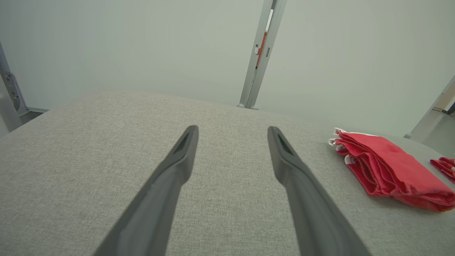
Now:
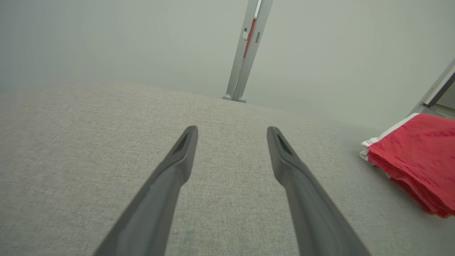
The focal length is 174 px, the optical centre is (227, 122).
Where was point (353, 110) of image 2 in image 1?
[363, 116]
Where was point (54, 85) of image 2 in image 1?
[102, 95]
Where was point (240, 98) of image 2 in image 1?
[253, 106]
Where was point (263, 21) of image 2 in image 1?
[274, 35]
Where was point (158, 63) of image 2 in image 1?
[179, 75]
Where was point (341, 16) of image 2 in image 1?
[346, 30]
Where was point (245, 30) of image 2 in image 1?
[256, 45]
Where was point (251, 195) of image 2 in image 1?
[263, 180]
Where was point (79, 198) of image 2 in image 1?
[137, 175]
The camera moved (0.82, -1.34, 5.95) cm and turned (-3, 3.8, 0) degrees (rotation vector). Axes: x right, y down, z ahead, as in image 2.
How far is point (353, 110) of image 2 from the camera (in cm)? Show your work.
Same point in image 1: (363, 116)
Lens distortion: small
Without the rotation = (363, 116) rotated by (3, -3.8, 0) degrees = (346, 107)
Disparity in x = 346 - 353 = -7 px, too small to triangulate
Estimated depth: about 85.1 cm
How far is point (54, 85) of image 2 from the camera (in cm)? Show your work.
Same point in image 1: (102, 95)
Lens distortion: too large to triangulate
Estimated depth: about 30.3 cm
